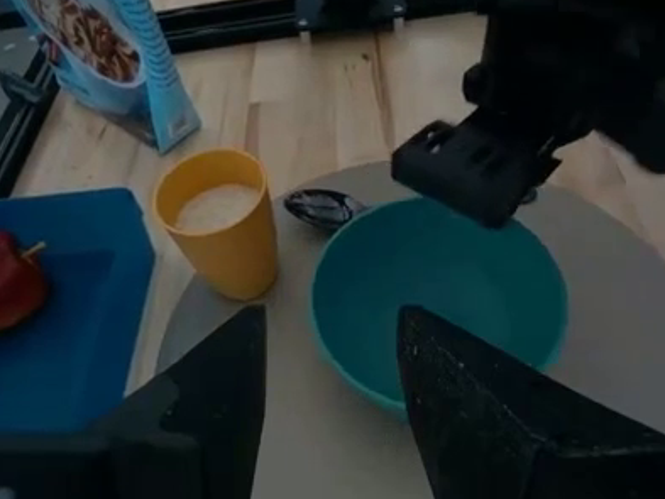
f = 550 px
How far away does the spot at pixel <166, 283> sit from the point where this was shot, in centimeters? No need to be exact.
The camera is 45 centimeters from the spot at pixel <166, 283>.

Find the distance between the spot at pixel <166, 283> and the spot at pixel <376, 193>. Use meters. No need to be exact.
~0.20 meters

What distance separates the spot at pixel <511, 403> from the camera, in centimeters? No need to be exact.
I'd say 7 centimeters.

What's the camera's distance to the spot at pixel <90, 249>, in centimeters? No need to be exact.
About 47 centimeters.

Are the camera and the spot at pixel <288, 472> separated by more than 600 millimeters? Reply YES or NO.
NO

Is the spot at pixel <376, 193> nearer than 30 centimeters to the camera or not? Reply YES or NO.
NO

